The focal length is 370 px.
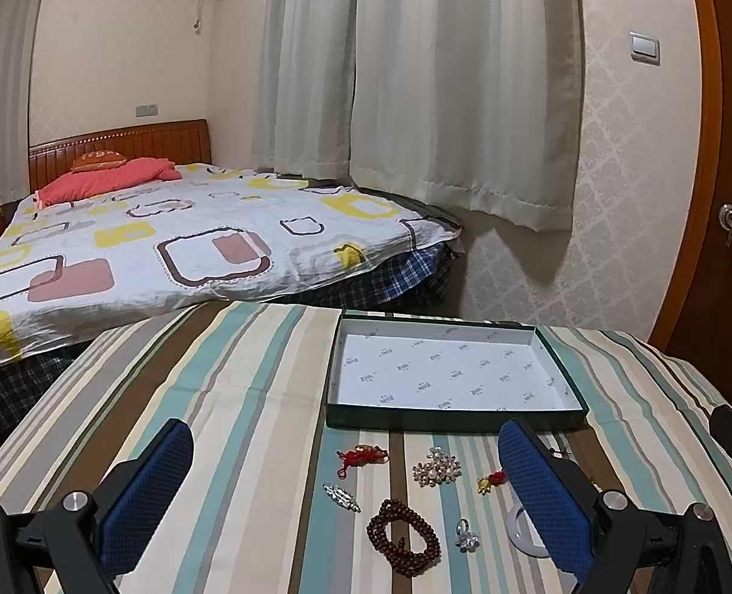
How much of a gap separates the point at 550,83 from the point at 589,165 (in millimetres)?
257

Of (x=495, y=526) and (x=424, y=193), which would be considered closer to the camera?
(x=495, y=526)

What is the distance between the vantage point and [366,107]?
4.134 feet

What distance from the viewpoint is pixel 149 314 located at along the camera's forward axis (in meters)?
0.606

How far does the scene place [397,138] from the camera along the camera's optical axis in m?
1.195

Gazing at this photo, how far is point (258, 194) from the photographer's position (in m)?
1.378

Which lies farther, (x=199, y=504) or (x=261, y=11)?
(x=261, y=11)

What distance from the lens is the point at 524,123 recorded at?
2.845ft

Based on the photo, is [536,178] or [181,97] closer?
[536,178]

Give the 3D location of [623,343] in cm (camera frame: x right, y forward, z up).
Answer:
(54.4, 63.2, -8.8)

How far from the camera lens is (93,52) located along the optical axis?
157.1cm

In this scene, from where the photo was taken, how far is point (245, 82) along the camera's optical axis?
2.030 metres

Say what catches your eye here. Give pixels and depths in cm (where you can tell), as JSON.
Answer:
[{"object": "pearl brooch", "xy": [436, 467], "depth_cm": 34.4}, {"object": "dark red bead bracelet", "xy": [404, 538]}, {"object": "small ring", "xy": [464, 538]}, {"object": "silver clip", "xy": [342, 496], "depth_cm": 31.2}, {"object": "red knot charm", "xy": [361, 457], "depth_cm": 35.1}, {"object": "empty dark green tray", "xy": [457, 416], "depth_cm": 38.7}]

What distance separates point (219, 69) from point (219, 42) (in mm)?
230

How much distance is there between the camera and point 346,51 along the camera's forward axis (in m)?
1.254

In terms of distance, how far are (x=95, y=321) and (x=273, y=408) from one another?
408 mm

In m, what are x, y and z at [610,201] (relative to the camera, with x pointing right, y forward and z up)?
(0.691, 0.845, 0.278)

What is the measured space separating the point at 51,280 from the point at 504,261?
1.254m
